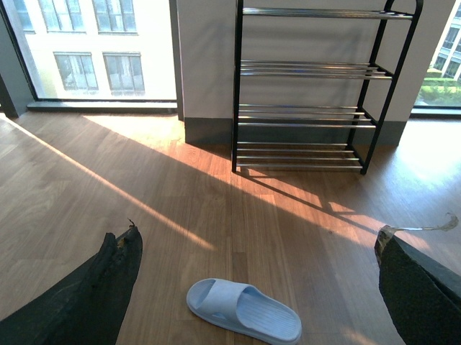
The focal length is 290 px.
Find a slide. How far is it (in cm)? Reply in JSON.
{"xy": [245, 311], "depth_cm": 56.7}
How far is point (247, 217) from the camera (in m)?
0.829
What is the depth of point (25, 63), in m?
1.555
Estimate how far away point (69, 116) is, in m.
1.489
